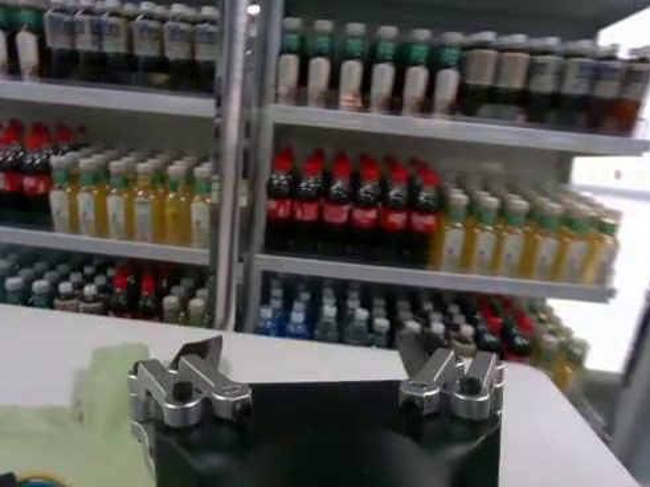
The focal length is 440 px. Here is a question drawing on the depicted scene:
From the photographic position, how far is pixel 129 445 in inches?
14.23

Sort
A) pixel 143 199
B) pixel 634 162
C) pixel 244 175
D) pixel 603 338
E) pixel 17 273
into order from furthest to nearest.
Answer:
pixel 603 338, pixel 634 162, pixel 17 273, pixel 143 199, pixel 244 175

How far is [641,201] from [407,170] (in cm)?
99.0

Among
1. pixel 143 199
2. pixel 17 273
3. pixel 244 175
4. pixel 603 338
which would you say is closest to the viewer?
pixel 244 175

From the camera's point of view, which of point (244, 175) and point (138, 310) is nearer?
point (244, 175)

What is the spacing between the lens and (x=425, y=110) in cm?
104.7

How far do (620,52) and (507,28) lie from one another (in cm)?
34.3

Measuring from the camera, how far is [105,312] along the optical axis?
1133mm

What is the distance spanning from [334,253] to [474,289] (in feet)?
1.16

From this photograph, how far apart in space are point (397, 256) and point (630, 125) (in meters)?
0.61

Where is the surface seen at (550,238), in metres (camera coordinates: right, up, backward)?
(0.533, 0.011, -1.068)

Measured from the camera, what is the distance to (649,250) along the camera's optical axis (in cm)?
163.1

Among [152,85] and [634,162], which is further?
[634,162]

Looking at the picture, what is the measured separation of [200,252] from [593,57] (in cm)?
101.2

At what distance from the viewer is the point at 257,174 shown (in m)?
1.03

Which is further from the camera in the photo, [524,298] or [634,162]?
[634,162]

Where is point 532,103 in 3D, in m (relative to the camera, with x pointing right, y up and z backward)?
(0.479, 0.323, -1.039)

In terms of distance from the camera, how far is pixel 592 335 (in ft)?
5.53

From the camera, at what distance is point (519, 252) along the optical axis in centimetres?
108.5

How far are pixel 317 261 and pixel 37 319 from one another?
0.64 m

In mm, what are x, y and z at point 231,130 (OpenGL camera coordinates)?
(-194, 232, -894)

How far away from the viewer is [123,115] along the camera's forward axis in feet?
4.27

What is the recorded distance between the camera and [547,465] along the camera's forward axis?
404mm
